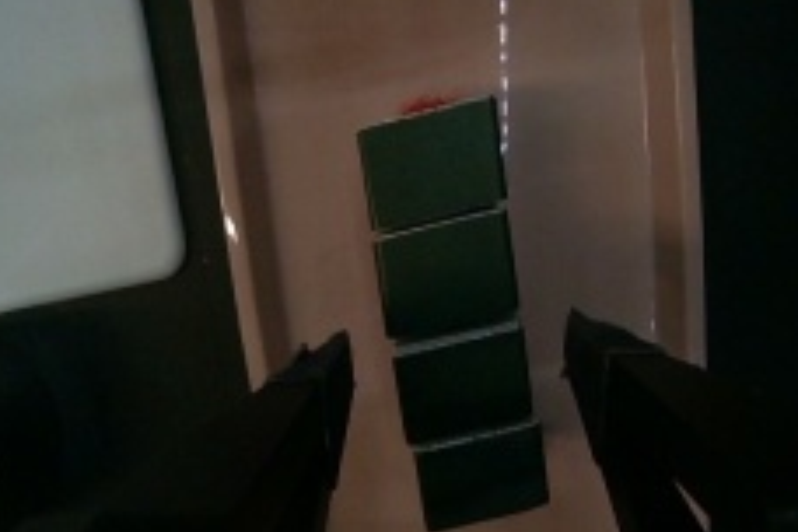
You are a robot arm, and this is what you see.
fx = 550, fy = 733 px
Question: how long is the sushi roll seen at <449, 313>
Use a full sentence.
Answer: At full length, the sushi roll seen at <449, 313> measures close to 3.5 cm.

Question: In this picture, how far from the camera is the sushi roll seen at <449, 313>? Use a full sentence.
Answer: In this image, the depth of the sushi roll seen at <449, 313> is roughly 14.7 cm.

